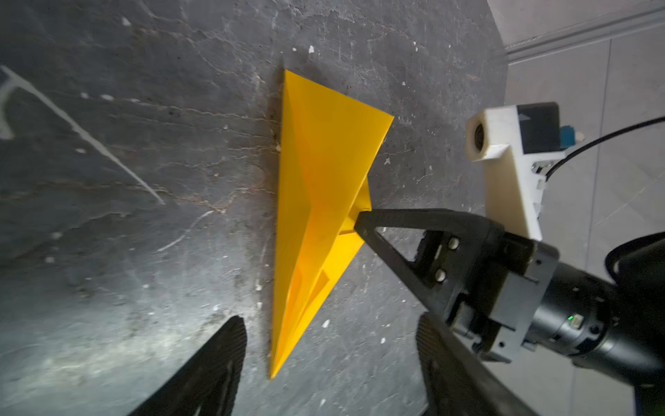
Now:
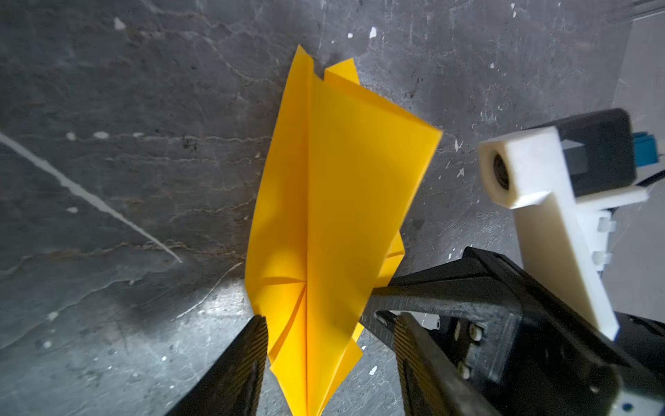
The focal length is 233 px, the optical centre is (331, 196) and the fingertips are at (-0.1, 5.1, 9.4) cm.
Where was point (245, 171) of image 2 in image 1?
[215, 138]
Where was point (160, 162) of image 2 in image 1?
[151, 122]
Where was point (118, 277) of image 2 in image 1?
[112, 209]
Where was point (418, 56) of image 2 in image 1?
[346, 70]
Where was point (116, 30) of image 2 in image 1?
[124, 25]
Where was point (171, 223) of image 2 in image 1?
[157, 171]
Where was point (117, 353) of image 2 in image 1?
[106, 275]
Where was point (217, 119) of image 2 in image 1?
[195, 96]
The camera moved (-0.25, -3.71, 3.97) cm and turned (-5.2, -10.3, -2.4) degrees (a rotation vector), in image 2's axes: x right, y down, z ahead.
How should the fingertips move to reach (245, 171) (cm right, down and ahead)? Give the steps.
Same point in image 1: (215, 138)
Lens distortion: small
Without the rotation = (215, 138) rotated by (5.2, 10.3, 2.4) degrees = (264, 116)
Shift in y = 116 - 171 = -55 px
Pixels from centre = 116 - 196 = -80 px
Depth = (focal length * move down - pixels from centre * move ahead) / shift = (233 * (-3.71) - (-80) * 3.97) / (-55) = (-864.43 - (-317.6)) / (-55) = -546.83 / (-55) = 9.9 cm
Right of the camera = (x - centre x) * depth / focal length = (245 - 331) * 9.9 / 233 = -3.7 cm
Down from the camera = (y - centre y) * depth / focal length = (171 - 196) * 9.9 / 233 = -1.1 cm
Offset = (right, down, depth) - fingertips = (-3.7, -1.1, 9.9) - (-0.1, 5.1, 9.4) = (-3.6, -6.2, 0.5) cm
Is that point where the fingertips would close? no
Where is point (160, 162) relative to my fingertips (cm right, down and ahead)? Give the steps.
Same point in image 1: (151, 122)
Lens distortion: small, but non-square pixels can throw off triangulation
Estimated depth ≈ 8.8 cm
Right of the camera = (x - centre x) * depth / focal length = (160 - 331) * 8.8 / 233 = -6.5 cm
Down from the camera = (y - centre y) * depth / focal length = (162 - 196) * 8.8 / 233 = -1.3 cm
Offset = (right, down, depth) - fingertips = (-6.5, -1.3, 8.8) - (-0.1, 5.1, 9.4) = (-6.4, -6.4, -0.6) cm
Is that point where the fingertips would close? no
